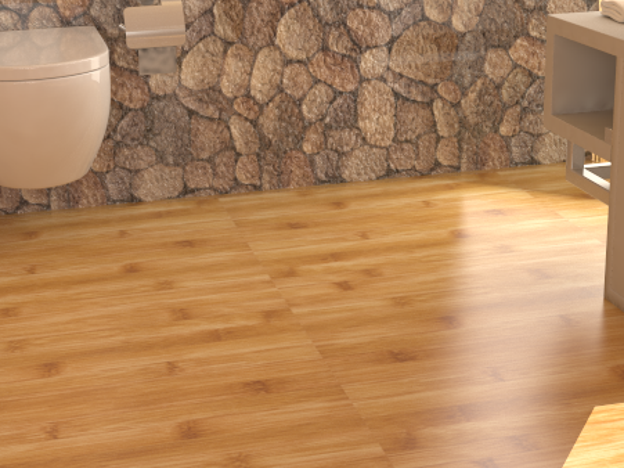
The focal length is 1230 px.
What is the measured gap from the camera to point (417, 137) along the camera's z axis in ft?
11.6

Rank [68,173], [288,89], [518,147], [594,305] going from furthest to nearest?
[518,147]
[288,89]
[68,173]
[594,305]

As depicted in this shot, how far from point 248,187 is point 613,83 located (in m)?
1.07

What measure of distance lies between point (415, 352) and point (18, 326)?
0.85m

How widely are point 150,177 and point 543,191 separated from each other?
109 centimetres

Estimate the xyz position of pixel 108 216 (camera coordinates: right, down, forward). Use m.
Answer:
(-0.55, -0.05, 3.30)

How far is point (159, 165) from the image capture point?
3.37 meters

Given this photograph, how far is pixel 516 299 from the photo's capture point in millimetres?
2714

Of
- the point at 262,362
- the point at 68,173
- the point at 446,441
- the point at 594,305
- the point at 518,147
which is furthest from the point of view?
the point at 518,147

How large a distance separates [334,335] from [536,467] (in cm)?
62

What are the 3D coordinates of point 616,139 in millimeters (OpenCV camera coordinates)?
(632, -198, 2587)

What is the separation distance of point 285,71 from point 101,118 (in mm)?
676

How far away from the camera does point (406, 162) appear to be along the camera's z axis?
356 centimetres

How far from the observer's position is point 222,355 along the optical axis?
2459 millimetres

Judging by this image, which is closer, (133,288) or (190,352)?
(190,352)

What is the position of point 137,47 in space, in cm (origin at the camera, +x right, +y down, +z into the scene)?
(-45, -48, 310)

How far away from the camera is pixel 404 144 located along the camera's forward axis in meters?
3.54

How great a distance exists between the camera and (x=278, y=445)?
2115 mm

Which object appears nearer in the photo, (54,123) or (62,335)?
(62,335)

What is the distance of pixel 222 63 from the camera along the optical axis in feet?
10.9

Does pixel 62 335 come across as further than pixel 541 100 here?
No

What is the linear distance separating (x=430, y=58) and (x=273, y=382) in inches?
56.6

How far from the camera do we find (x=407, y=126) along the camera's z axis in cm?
353
